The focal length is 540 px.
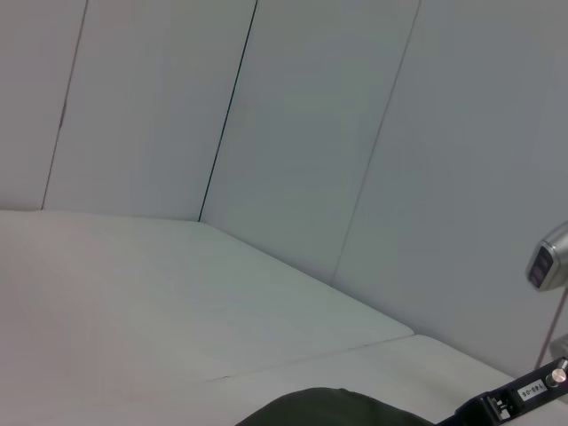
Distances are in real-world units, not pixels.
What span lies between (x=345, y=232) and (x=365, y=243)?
4.7 cm

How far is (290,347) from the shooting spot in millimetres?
697

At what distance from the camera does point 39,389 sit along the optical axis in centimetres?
45.3

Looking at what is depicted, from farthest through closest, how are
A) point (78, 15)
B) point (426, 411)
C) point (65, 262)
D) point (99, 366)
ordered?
point (78, 15), point (65, 262), point (426, 411), point (99, 366)

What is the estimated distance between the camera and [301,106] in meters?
1.12

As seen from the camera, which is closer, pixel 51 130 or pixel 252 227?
pixel 51 130

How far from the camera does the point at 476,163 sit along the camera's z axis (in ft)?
2.96

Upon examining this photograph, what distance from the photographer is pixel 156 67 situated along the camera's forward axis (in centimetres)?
105.7

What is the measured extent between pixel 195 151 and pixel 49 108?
342 mm

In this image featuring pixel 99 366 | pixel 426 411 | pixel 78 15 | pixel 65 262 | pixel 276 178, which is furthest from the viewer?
pixel 276 178

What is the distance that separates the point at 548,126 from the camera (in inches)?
32.87

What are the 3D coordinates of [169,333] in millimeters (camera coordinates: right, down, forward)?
(-127, 136, 631)

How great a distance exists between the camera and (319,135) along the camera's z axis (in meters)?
1.10

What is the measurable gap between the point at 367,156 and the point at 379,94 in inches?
4.63

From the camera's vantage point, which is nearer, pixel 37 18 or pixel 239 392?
pixel 239 392

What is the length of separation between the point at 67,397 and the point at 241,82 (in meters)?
0.89

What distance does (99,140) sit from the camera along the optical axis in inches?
40.10

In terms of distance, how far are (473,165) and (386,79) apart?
0.774ft

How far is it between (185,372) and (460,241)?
549 mm

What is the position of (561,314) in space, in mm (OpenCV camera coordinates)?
(420, 146, 810)

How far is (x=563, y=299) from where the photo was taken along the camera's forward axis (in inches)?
31.88

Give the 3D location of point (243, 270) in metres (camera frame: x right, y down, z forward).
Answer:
(-0.063, 0.099, 0.990)

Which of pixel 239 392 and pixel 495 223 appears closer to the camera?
pixel 239 392
